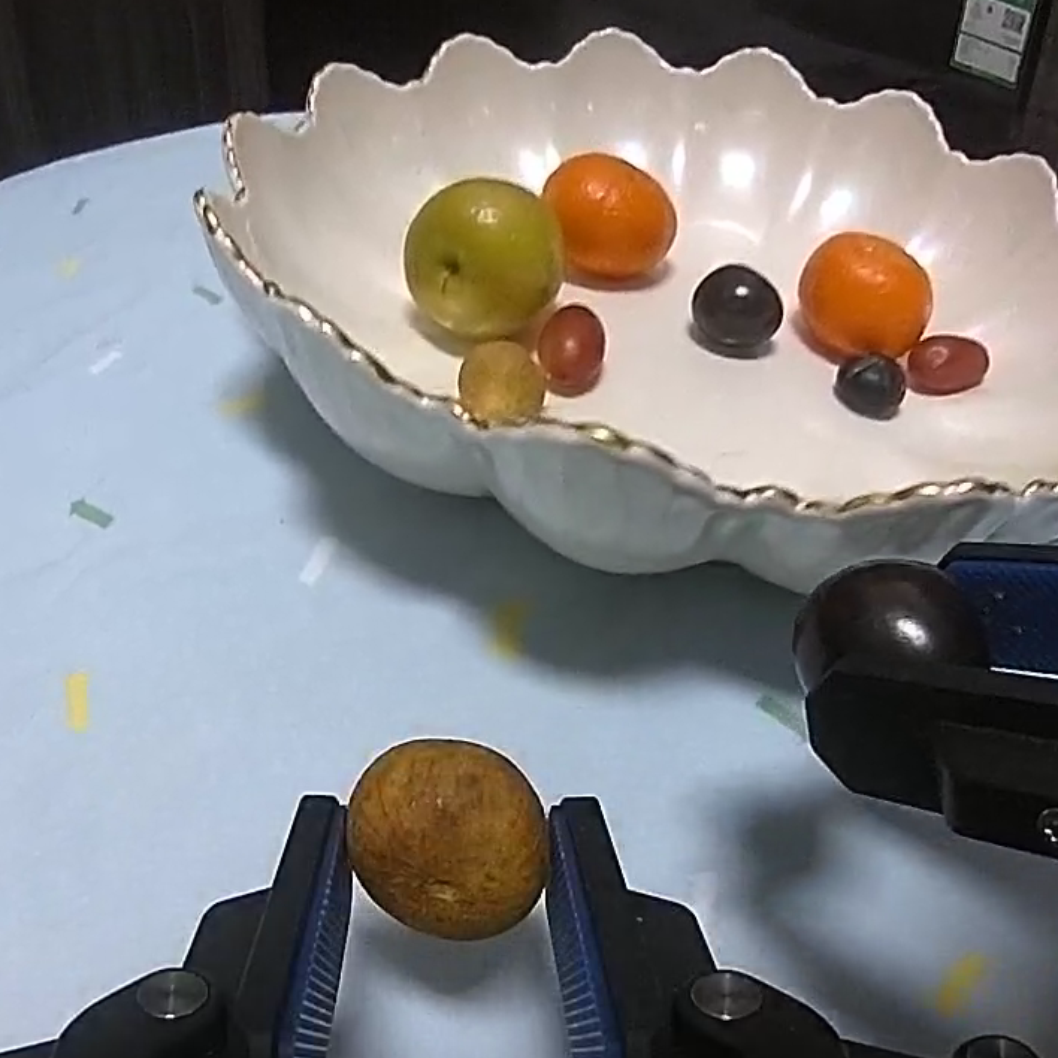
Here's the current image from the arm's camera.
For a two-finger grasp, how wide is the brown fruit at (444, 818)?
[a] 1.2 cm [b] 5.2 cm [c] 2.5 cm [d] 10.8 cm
[c]
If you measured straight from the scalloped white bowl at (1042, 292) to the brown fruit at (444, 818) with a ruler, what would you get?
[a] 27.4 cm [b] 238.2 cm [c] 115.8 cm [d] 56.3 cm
[a]
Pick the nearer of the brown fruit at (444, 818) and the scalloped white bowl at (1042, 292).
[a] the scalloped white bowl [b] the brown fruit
[b]
